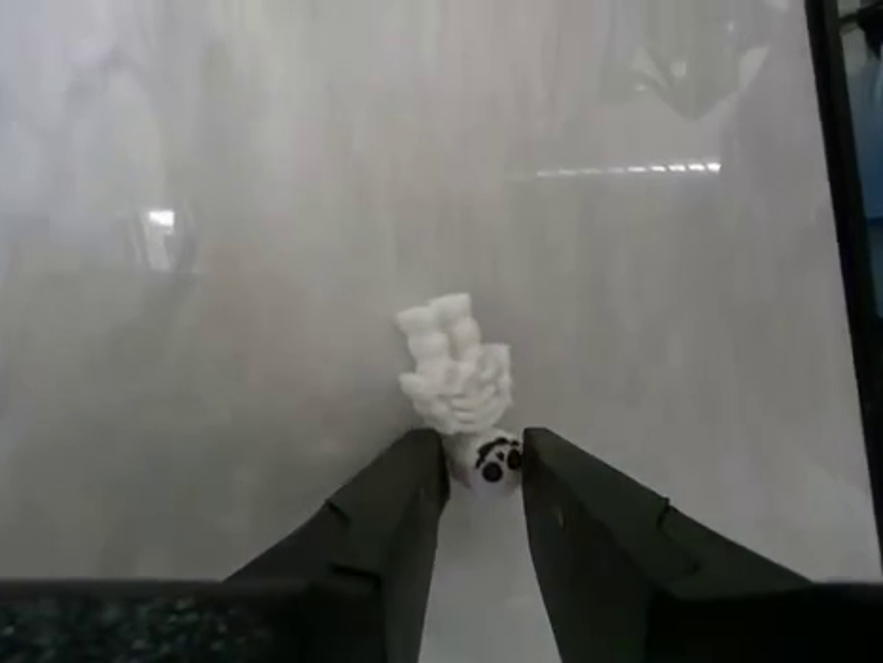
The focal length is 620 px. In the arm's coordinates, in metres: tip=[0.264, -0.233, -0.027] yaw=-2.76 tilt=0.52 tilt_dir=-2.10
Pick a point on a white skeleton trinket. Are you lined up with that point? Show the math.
White skeleton trinket: at (455, 381)
Going straight down, the gripper lands at: (466, 450)
Offset right in the image ~ 0.001 m
Offset up in the image ~ 0.013 m
Image right, in the arm's axes = (cos(yaw), sin(yaw)) = (cos(-2.76), sin(-2.76)) = (-0.928, -0.372)
Image up, in the arm's axes = (-sin(yaw), cos(yaw)) = (0.372, -0.928)
Move = offset right * image right + offset up * image up = 0.001 * (-0.928, -0.372) + 0.013 * (0.372, -0.928) = (0.004, -0.012) m
Target = tip + move = (0.264, -0.233) + (0.004, -0.012) = (0.268, -0.245) m
Distance to move = sqrt(0.004**2 + (-0.012)**2) = 0.013 m
Lined up (within 0.02 m)? 0.013 < 0.02, so yes
